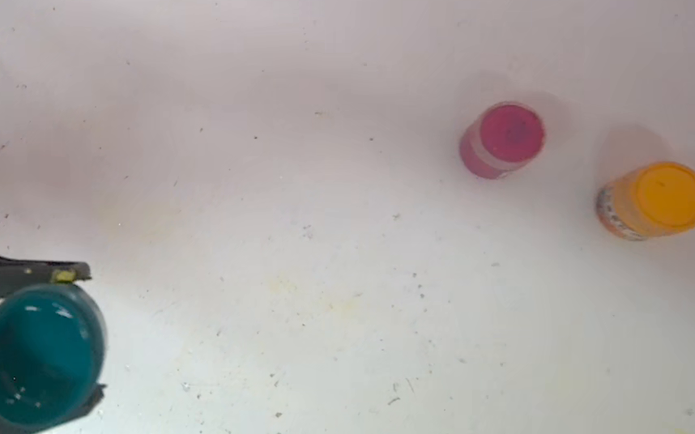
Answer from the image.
**how much behind the surface at [38, 325] is the surface at [576, 84]
[centimeters] Just the number.**
25.0

**The surface at [662, 306] is how far from the camera in centimeters? Just the number.**
35.7

**How far back from the lens is the surface at [215, 251] in centimeters? Just the number.**
33.5

**Need depth of the surface at [300, 160] from the camera. [centimeters] Just the number.**
34.9

**Please report the distance between the lens and the surface at [501, 381]. [centimeters] Just the number.**
34.2

**How far is the surface at [38, 325] away from the surface at [576, 84] in centimeters? Just the number.**
33.6

**How far away from the viewer does the surface at [603, 427] sit in centimeters? Just the number.**
34.4

